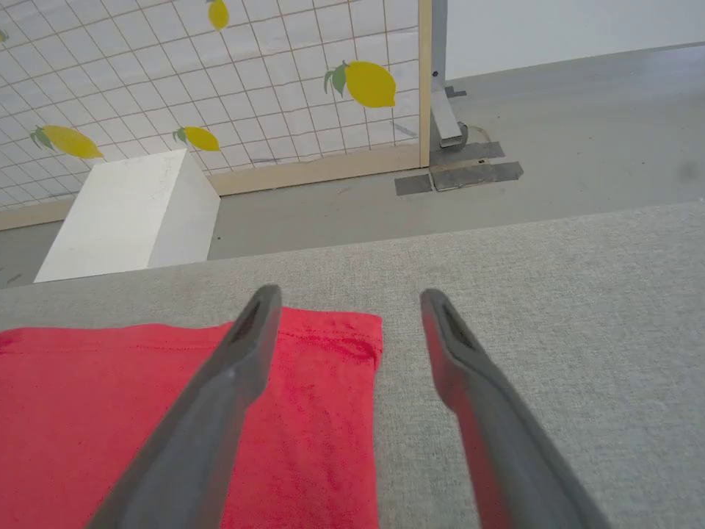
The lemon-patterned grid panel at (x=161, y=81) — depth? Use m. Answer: 0.589 m
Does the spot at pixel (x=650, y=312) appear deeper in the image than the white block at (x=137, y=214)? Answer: No
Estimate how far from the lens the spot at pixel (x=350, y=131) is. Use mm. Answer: 692 mm
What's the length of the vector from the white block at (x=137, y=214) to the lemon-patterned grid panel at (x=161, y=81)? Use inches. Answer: 9.1 in
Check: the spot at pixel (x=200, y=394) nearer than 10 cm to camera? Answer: Yes
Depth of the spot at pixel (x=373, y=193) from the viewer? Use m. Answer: 0.764 m
